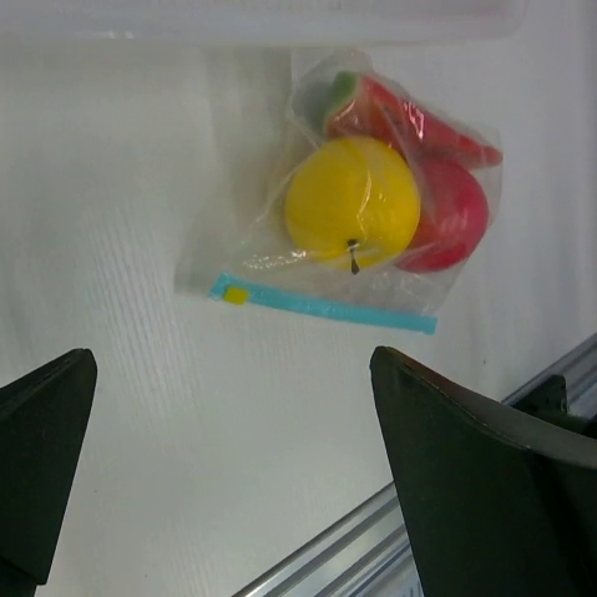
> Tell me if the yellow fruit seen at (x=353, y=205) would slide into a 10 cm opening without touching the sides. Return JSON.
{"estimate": true}
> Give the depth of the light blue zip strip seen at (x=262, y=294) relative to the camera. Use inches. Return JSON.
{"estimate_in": 11.8}
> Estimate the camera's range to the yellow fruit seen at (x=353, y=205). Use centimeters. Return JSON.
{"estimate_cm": 26.4}
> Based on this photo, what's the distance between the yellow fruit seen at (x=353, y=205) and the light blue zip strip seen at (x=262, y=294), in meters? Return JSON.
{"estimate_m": 0.076}
